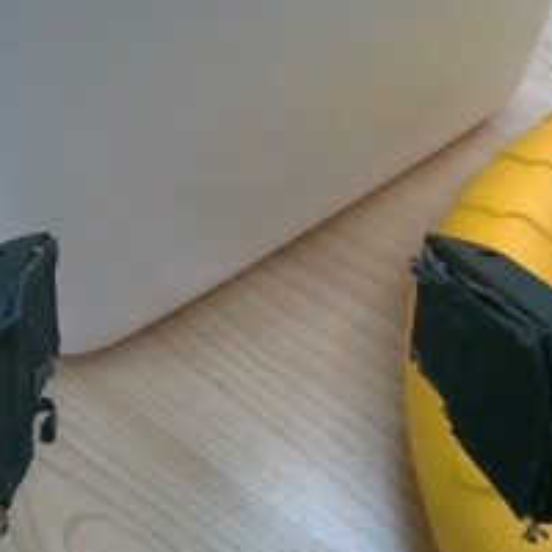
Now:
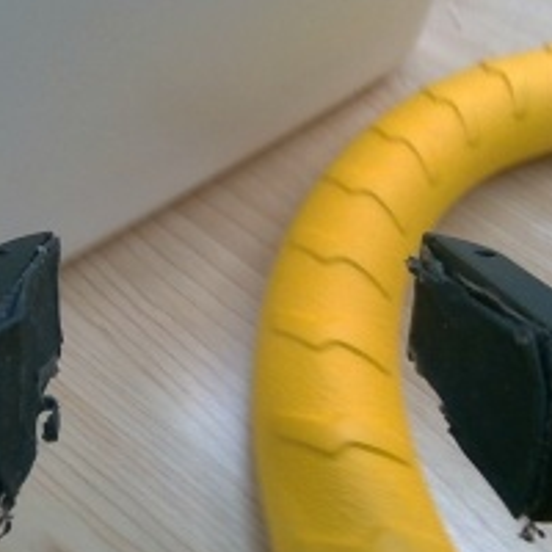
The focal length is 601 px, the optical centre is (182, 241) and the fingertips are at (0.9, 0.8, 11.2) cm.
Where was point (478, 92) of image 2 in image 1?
out of view
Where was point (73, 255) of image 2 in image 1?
[181, 304]
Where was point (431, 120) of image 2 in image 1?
out of view
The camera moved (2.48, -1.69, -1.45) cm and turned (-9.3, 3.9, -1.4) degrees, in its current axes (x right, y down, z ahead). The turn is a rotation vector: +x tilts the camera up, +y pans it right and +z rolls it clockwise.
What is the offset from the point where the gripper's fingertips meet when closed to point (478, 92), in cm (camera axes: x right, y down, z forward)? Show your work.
Match in image 1: out of view, so can't triangulate
Depth ≈ 19.9 cm
Right of the camera = (x - centre x) · depth / focal length = (478 - 182) · 19.9 / 601 = 9.8 cm
Down from the camera = (y - centre y) · depth / focal length = (92 - 241) · 19.9 / 601 = -4.9 cm
From the fingertips = (right, down, depth) - fingertips = (9.8, -4.9, 19.9) - (0.9, 0.8, 11.2) = (8.9, -5.7, 8.7) cm
Would closing now pinch that exact spot? no
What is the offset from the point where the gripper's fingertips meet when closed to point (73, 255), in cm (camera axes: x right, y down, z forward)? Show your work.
Match in image 1: (181, 304)
Lens distortion: small
Without the rotation = (181, 304) rotated by (9.3, -3.9, 1.4) degrees = (140, 206)
Parallax in x = 140 - 73 = 67 px
Pixels from centre = 140 - 182 = -42 px
Depth = (focal length · move right - pixels from centre · move ahead) / parallax = (601 · 2.48 - (-42) · (-1.45)) / 67 = (1490.48 - 60.9) / 67 = 1429.58 / 67 = 21.3 cm
Right of the camera = (x - centre x) · depth / focal length = (73 - 182) · 21.3 / 601 = -3.9 cm
Down from the camera = (y - centre y) · depth / focal length = (255 - 241) · 21.3 / 601 = 0.5 cm
From the fingertips = (right, down, depth) - fingertips = (-3.9, 0.5, 21.3) - (0.9, 0.8, 11.2) = (-4.8, -0.3, 10.1) cm
Would closing now pinch that exact spot? no
